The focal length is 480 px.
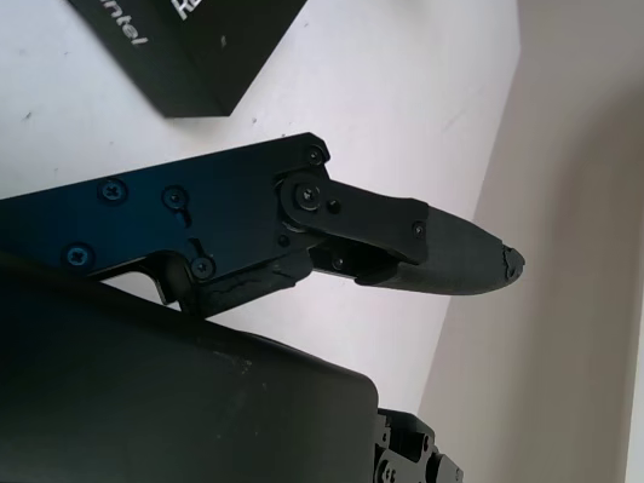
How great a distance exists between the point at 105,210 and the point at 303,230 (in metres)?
0.034

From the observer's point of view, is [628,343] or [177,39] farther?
[628,343]

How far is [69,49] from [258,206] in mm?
159

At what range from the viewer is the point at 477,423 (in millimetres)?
606

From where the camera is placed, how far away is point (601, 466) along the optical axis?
537mm

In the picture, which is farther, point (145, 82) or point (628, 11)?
point (628, 11)

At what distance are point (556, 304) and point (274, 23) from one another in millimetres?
580

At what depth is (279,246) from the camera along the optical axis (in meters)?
0.087

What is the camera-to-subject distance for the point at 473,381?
633mm

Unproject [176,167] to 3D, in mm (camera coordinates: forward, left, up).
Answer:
(80, 24, 12)

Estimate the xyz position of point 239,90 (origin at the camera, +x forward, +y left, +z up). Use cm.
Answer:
(21.7, 3.7, 6.8)

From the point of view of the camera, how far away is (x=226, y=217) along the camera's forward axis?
83mm

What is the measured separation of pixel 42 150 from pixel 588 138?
813 millimetres

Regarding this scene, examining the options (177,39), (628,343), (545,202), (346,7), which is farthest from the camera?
(545,202)

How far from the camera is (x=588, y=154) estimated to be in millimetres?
758

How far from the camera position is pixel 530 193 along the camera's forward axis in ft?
2.483

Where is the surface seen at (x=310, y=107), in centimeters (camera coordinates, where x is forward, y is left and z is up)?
(34.2, 0.8, 9.5)

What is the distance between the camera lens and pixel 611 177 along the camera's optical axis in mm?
723

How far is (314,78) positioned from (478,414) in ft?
1.593

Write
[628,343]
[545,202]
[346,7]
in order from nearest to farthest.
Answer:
[346,7]
[628,343]
[545,202]

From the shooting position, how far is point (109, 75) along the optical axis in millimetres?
211

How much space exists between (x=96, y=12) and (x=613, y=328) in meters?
0.665

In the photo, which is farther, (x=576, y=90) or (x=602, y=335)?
(x=576, y=90)
